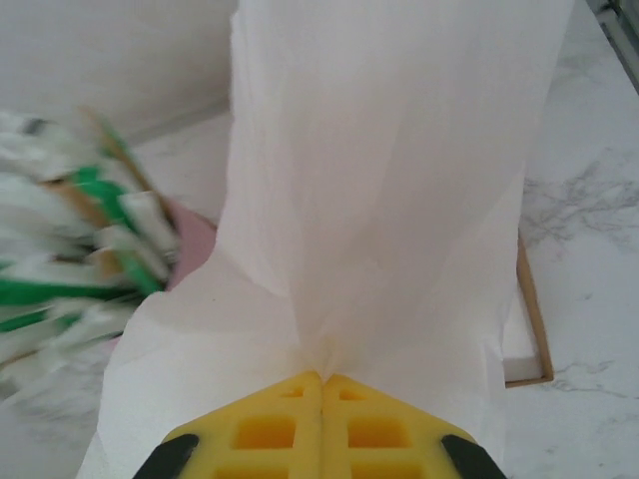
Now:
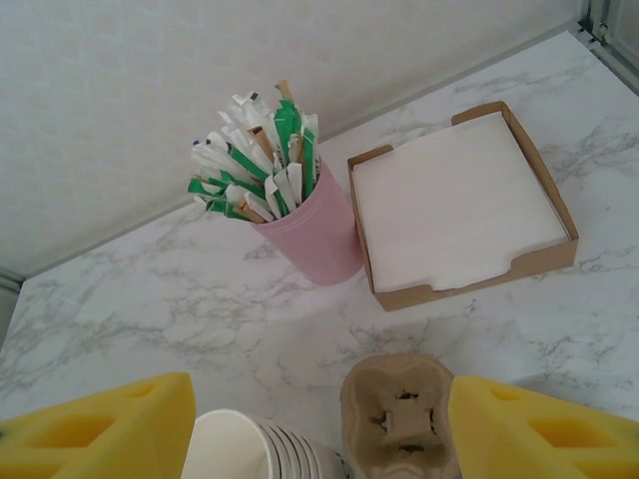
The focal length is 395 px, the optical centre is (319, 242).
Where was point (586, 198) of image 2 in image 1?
[563, 275]
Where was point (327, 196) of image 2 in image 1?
hidden
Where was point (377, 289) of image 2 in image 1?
hidden
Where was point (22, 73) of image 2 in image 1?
out of view
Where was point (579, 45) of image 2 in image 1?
[590, 17]
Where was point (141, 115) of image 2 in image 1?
out of view
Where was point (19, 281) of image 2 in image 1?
out of view
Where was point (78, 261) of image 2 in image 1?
out of view
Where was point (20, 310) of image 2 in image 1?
out of view
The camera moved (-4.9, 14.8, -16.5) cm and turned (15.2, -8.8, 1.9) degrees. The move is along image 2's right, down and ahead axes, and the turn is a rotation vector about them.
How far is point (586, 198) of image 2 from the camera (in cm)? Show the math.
Match in image 1: (563, 275)
Lens distortion: small
With the camera's turn undone = (563, 275) rotated by (-15.2, 8.8, -1.9) degrees = (679, 386)
Parallax in y = 386 − 198 = 188 px
Pixels from centre = 386 − 242 = 144 px
Depth = (focal length × move down − pixels from centre × move ahead) ÷ parallax = (395 × 14.8 − 144 × (-16.5)) ÷ 188 = (5846 − (-2376)) ÷ 188 = 8222 ÷ 188 = 43.7 cm
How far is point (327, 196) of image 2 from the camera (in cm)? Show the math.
Match in image 1: hidden, so can't triangulate
Depth ≈ 41.7 cm
